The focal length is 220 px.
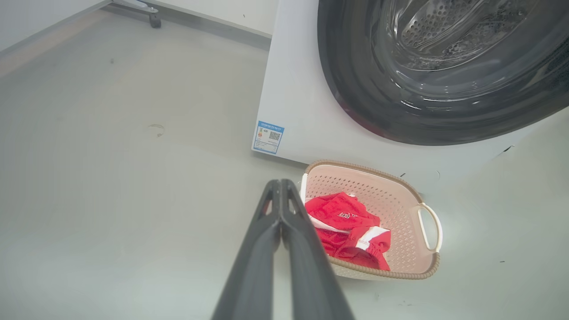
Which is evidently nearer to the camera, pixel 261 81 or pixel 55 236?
pixel 55 236

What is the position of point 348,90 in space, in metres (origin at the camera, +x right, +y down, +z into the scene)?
(0.117, -0.149, 0.406)

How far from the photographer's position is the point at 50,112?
1.901ft

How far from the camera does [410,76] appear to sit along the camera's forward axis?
40.6cm

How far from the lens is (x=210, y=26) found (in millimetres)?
1052

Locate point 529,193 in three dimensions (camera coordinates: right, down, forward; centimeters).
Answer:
(106.8, 9.7, 90.6)

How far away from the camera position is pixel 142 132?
0.618m

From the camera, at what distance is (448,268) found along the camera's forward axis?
59.3 cm

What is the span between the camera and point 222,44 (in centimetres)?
101.6

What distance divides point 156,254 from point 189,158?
0.261 meters

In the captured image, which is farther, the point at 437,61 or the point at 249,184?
the point at 249,184

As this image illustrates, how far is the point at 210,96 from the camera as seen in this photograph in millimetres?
779

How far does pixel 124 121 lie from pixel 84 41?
1.672 ft

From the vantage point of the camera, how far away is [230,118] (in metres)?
0.734

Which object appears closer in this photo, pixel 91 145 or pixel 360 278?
pixel 360 278

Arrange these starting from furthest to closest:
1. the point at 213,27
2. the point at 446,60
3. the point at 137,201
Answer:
1. the point at 213,27
2. the point at 137,201
3. the point at 446,60

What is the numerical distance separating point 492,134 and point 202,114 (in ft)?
2.407

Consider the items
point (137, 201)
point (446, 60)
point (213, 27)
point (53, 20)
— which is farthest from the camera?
point (213, 27)

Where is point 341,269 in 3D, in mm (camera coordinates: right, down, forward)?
(101, 177, 391)

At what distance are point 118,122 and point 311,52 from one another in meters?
0.581

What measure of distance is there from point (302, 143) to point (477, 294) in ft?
2.046

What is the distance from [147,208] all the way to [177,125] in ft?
0.919

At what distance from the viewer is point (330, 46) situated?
1.156ft
